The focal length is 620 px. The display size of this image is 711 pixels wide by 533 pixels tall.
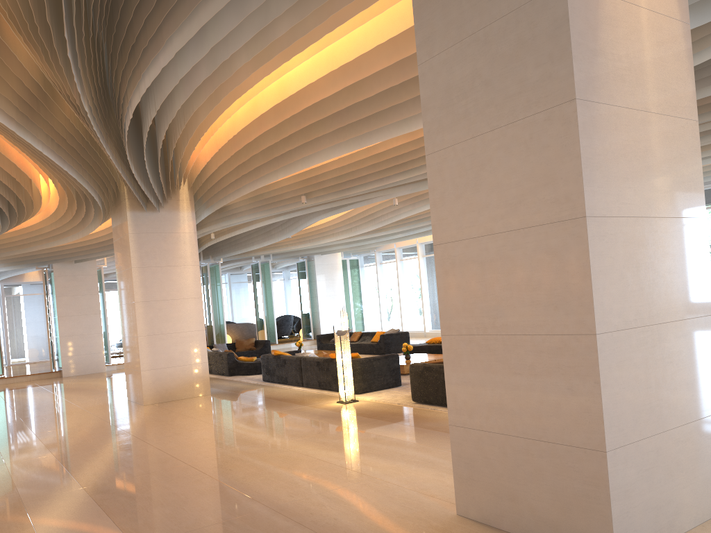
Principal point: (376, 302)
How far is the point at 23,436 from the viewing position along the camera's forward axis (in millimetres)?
9000

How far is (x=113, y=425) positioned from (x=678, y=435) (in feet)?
26.7

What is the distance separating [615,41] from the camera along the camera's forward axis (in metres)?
3.48

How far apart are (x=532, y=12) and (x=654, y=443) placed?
2.52m

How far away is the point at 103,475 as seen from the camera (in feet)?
20.5

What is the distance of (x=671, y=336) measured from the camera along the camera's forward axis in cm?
366

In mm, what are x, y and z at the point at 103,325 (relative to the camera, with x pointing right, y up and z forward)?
(-9014, -763, 20328)

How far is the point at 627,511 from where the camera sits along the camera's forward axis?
10.9 ft

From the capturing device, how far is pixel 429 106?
13.8 feet

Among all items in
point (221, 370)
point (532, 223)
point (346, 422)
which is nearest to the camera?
point (532, 223)

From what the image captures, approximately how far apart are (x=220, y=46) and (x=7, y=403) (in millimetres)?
11330

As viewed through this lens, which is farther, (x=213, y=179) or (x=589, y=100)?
(x=213, y=179)

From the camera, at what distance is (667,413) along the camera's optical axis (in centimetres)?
360

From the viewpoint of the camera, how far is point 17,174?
9479 mm

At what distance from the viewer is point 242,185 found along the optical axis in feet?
33.0

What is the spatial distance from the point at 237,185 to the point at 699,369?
809cm

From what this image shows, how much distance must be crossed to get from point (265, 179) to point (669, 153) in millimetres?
7023

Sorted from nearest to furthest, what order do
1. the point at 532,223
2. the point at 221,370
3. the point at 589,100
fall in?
the point at 589,100
the point at 532,223
the point at 221,370

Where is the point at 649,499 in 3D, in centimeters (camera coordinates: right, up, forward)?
(153, -111, 346)

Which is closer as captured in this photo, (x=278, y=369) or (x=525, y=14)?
(x=525, y=14)

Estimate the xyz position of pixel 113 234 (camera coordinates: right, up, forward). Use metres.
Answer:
(-5.16, 1.33, 12.07)

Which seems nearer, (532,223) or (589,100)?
(589,100)

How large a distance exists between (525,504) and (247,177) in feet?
24.8
